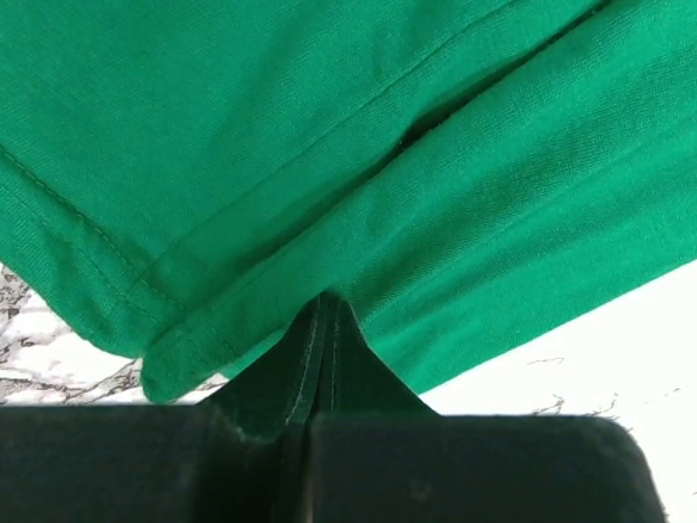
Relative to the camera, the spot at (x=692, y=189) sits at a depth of 14.4 centimeters.
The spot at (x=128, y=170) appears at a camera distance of 12.0 centimeters.
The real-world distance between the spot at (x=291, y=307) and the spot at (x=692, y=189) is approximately 11.1 centimeters.
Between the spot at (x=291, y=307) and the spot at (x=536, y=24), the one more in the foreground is the spot at (x=536, y=24).
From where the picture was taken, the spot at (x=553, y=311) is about 16.9 centimeters away.
